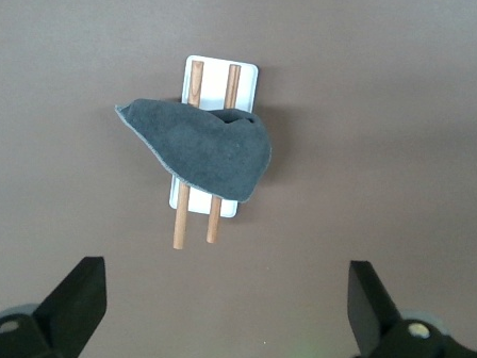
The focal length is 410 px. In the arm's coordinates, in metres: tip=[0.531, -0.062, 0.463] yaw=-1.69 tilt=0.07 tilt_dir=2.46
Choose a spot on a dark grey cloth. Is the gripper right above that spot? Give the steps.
Dark grey cloth: at (218, 150)
Where the gripper would land: (255, 138)
Offset right in the picture ≈ -0.040 m
Offset up in the picture ≈ -0.007 m
Picture right, in the arm's axes = (cos(yaw), sin(yaw)) = (cos(-1.69), sin(-1.69)) = (-0.119, -0.993)
Picture up, in the arm's axes = (-sin(yaw), cos(yaw)) = (0.993, -0.119)
Move = offset right × picture right + offset up × picture up = -0.040 × (-0.119, -0.993) + (-0.007) × (0.993, -0.119) = (-0.002, 0.041) m
New position = tip + move = (0.531, -0.062) + (-0.002, 0.041) = (0.529, -0.021) m
Distance to move = √((-0.002)² + 0.041²) = 0.041 m
Lined up (within 0.02 m)? 0.041 ≥ 0.02, so no
